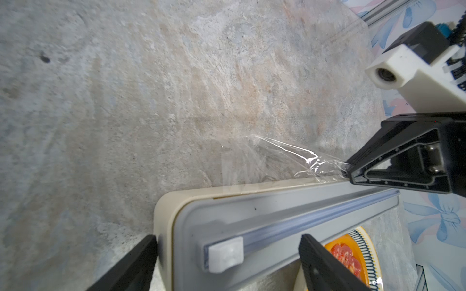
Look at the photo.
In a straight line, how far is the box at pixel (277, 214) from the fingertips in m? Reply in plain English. 0.036 meters in a straight line.
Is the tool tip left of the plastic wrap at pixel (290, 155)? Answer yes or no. yes
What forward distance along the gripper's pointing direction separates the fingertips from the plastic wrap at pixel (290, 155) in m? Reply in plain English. 0.132 meters along the approach axis.
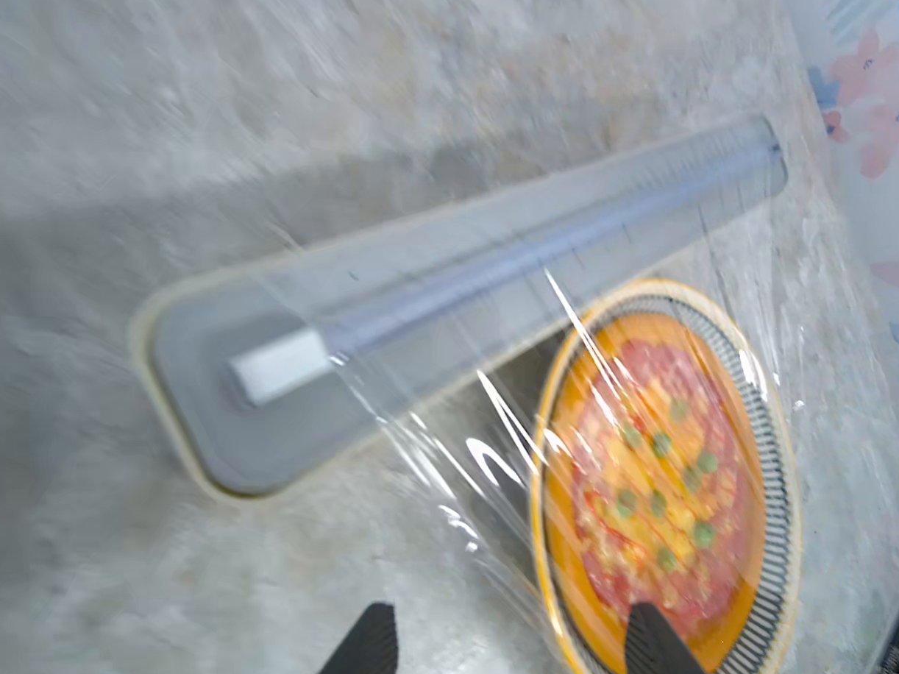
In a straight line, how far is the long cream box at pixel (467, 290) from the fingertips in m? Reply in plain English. 0.092 meters in a straight line.
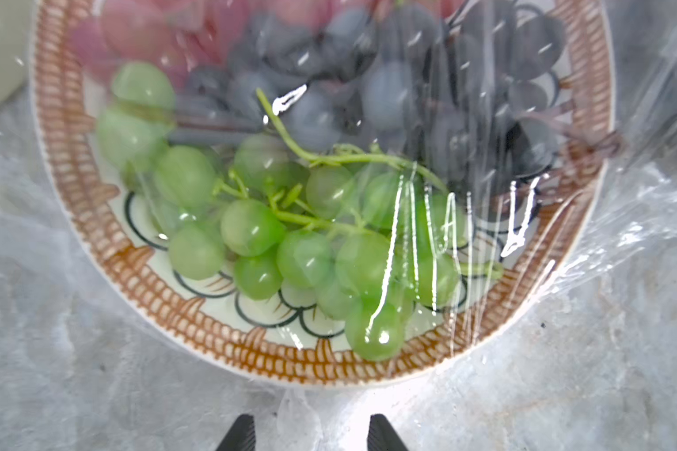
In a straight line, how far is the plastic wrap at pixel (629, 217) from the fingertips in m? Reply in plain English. 0.174 meters in a straight line.
